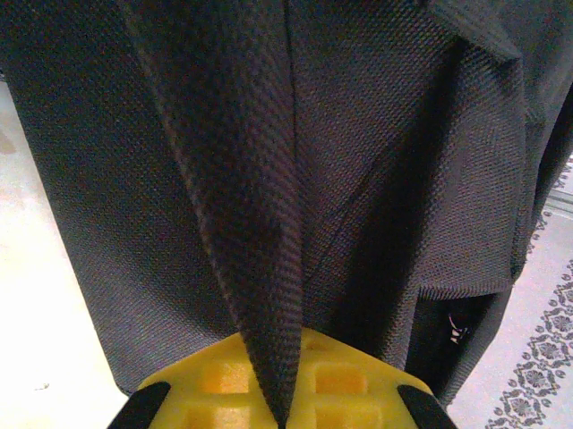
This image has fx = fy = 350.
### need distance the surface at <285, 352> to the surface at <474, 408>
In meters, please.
0.805 m

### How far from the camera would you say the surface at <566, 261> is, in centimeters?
71.2 cm

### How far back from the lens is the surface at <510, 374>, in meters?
0.677 m

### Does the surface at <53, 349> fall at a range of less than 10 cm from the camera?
no

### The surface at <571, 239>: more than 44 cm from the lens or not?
yes

